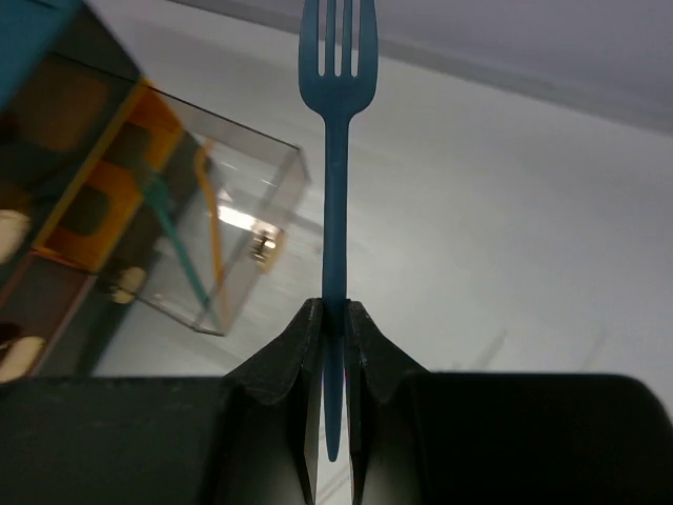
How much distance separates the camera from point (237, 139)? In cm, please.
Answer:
around 49.2 centimetres
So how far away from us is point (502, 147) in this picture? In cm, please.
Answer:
around 45.5 centimetres
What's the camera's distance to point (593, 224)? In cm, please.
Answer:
around 41.9 centimetres
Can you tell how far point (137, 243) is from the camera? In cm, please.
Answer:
around 41.9 centimetres
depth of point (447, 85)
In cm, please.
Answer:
around 48.5 centimetres
